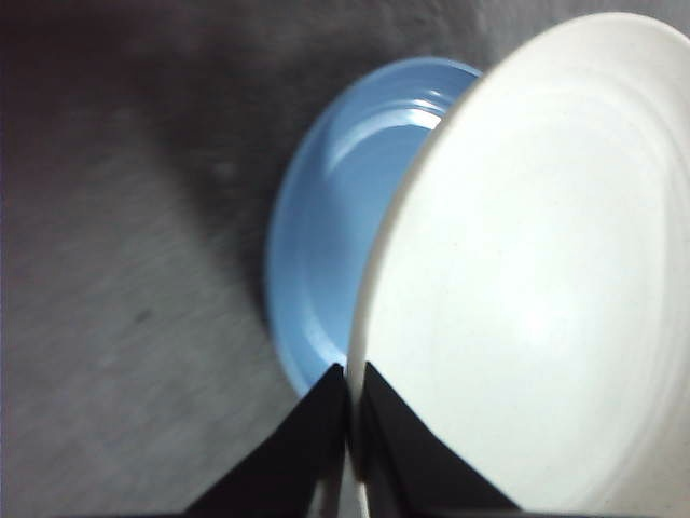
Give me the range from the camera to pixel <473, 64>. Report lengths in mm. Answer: 300 millimetres
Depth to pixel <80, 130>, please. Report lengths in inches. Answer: 7.3 inches
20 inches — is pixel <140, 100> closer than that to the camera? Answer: Yep
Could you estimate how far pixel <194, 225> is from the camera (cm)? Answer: 21.3 centimetres
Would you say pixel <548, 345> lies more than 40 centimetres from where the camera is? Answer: Nope
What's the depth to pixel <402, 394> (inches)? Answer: 5.0 inches
